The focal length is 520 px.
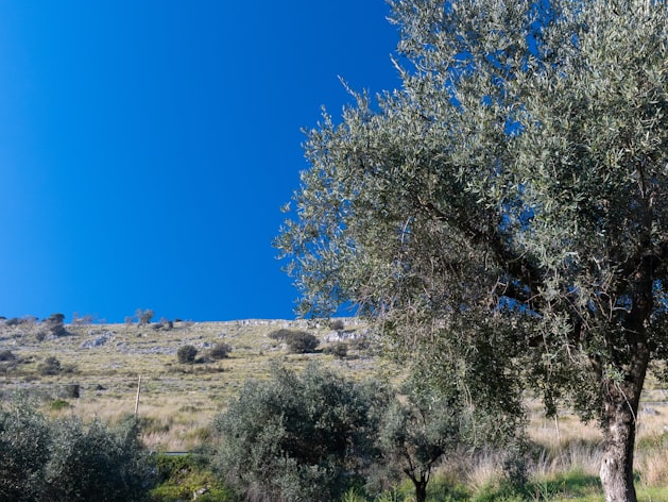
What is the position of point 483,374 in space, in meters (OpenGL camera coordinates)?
(2.15, -1.77, -7.28)

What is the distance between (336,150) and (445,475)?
2333 centimetres

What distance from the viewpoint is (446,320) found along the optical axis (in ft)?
23.5

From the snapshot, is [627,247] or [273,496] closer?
[627,247]

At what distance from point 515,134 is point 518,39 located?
6.33ft

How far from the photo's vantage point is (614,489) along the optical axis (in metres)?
6.19

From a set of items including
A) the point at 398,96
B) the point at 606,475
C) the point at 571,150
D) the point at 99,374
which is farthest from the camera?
the point at 99,374

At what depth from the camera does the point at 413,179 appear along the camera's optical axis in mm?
6620

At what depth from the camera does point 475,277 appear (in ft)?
23.3

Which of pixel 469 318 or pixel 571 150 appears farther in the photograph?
pixel 469 318

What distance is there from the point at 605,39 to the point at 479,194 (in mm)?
2278

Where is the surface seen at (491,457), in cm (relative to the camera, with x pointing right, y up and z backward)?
(768, -1004, -2479)

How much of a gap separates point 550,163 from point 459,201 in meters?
1.48

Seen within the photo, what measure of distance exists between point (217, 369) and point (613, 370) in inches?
2540

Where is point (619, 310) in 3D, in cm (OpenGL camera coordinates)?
(382, -79, -654)

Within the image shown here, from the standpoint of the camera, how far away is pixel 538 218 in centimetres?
534

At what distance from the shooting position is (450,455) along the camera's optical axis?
23.9 m

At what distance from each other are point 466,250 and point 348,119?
8.10 ft

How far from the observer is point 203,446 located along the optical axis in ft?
98.8

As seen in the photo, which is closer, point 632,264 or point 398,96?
point 632,264

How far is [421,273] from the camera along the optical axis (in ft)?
23.6

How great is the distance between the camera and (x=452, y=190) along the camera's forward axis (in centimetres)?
660

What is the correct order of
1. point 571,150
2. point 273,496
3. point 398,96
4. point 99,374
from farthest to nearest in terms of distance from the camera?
1. point 99,374
2. point 273,496
3. point 398,96
4. point 571,150
